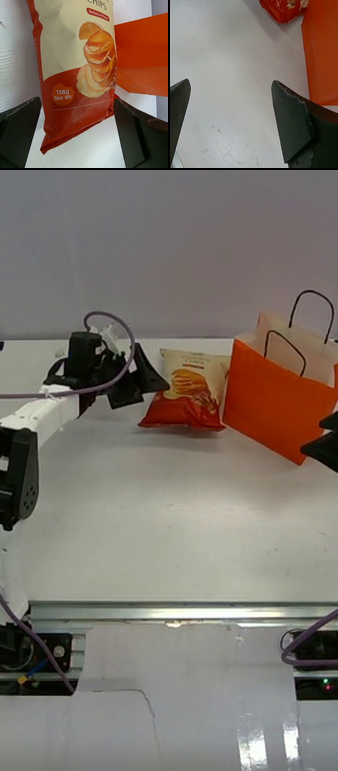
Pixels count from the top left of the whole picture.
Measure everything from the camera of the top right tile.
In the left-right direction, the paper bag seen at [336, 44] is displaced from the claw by 132 mm right.
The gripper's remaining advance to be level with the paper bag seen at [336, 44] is 81 mm.
